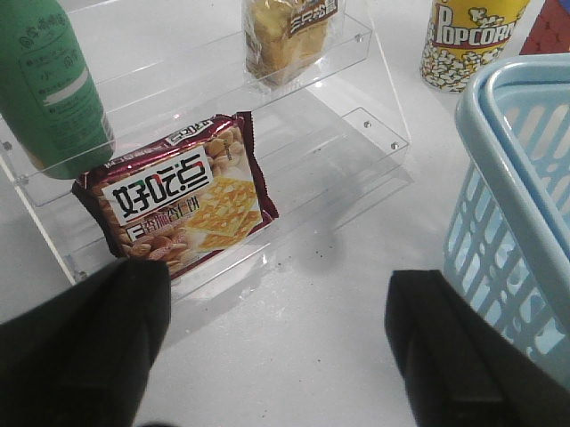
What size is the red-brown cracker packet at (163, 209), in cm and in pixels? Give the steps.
Actual size ≈ 13.5 cm
Edge pixels: (105, 235), (258, 167)
Apparent size = sqrt((258 - 105)^2 + (235 - 167)^2) = 167 px
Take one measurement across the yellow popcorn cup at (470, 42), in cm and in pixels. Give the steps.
Actual size ≈ 8.9 cm
Edge pixels: (427, 34), (502, 48)
Apparent size = sqrt((502 - 427)^2 + (48 - 34)^2) = 76 px
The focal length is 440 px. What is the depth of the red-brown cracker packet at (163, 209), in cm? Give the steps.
Distance = focal length * actual size / apparent size = 440 * 13.5 / 167 = 35.6 cm
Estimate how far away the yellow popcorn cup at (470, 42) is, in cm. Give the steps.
Distance = focal length * actual size / apparent size = 440 * 8.9 / 76 = 51.5 cm
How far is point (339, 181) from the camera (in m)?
0.482
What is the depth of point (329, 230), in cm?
44.0
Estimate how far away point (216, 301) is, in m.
0.390
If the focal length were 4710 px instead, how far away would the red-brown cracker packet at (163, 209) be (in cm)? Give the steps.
Distance = focal length * actual size / apparent size = 4710 * 13.5 / 167 = 380.7 cm
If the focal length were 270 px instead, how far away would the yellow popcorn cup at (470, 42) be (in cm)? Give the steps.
Distance = focal length * actual size / apparent size = 270 * 8.9 / 76 = 31.6 cm
